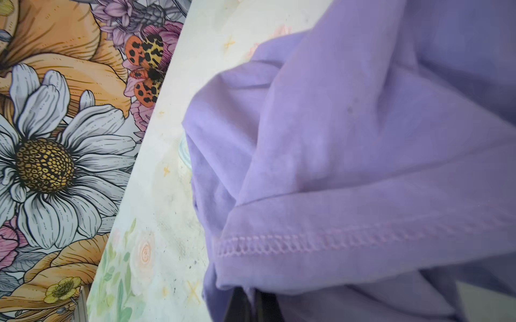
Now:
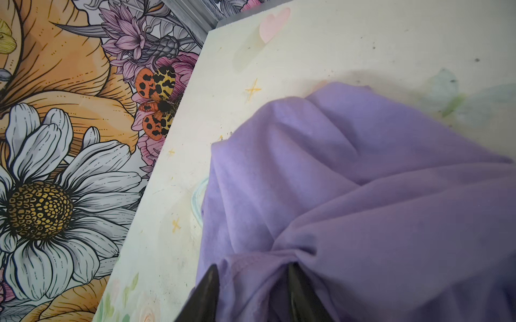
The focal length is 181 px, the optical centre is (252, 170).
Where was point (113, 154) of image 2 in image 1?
[108, 117]
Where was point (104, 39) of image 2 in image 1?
[93, 5]
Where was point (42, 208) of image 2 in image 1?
[46, 163]
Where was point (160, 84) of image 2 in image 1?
[149, 52]
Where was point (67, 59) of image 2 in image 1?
[60, 23]
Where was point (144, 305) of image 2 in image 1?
[142, 240]
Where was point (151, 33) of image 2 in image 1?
[137, 1]
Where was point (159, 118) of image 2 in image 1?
[150, 86]
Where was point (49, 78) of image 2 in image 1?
[45, 41]
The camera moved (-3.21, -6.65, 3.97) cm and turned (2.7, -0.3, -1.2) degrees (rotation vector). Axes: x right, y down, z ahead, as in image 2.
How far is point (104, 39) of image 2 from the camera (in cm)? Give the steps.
Same point in image 1: (93, 5)
Lens distortion: small, but non-square pixels can throw off triangulation
Depth by eye ≈ 31.6 cm
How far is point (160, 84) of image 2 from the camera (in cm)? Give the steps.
Same point in image 1: (149, 52)
Lens distortion: small, but non-square pixels can throw off triangulation
Depth by eye ≈ 39.5 cm
